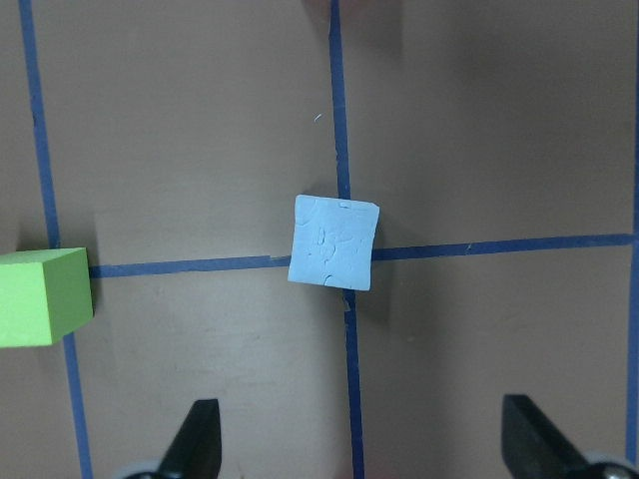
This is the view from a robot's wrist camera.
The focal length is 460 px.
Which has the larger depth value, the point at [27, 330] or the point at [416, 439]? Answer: point at [416, 439]
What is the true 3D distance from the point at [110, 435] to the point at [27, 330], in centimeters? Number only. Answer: 13.4
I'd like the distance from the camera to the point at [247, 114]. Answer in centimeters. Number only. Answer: 37.2
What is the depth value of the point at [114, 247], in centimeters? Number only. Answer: 38.7
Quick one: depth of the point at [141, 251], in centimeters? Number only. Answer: 38.7
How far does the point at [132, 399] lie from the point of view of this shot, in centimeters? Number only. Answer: 40.4
